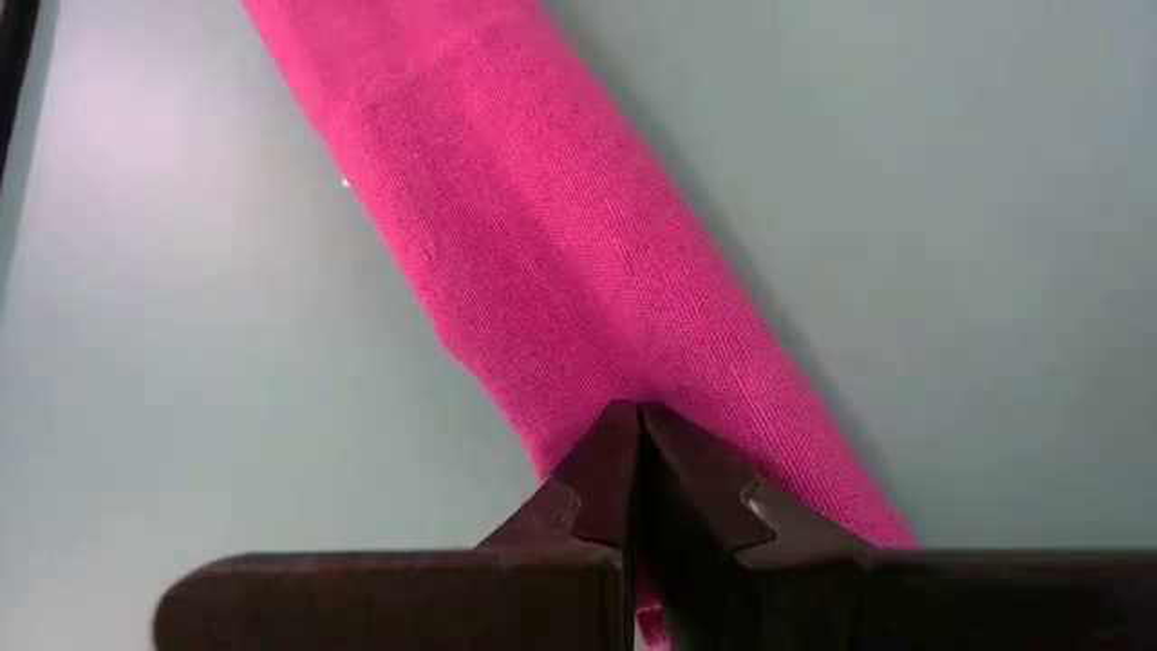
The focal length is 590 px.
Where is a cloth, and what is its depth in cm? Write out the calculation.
Position in the image: (592, 310)
Opposite edges: (456, 355), (683, 200)
Apparent size = √((683 - 456)² + (355 - 200)²) = 275 px
Actual size ≈ 5.5 cm
Depth = focal length × actual size / apparent size = 590 × 5.5 / 275 = 11.8 cm
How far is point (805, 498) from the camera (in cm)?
9.9
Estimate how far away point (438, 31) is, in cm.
12.7
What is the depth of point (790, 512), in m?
0.066
